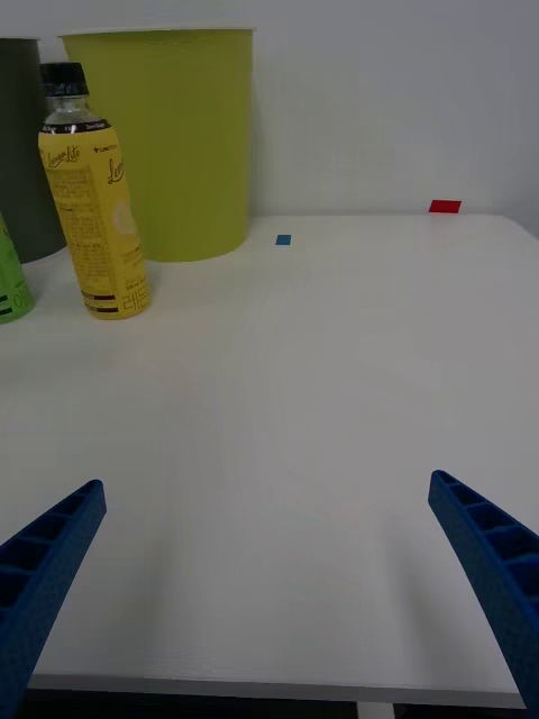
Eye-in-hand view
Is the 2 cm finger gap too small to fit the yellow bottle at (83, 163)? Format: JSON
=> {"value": true}
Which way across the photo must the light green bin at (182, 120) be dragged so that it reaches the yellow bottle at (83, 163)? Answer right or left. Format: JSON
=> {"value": "left"}
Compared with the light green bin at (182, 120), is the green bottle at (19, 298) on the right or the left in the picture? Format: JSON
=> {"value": "left"}
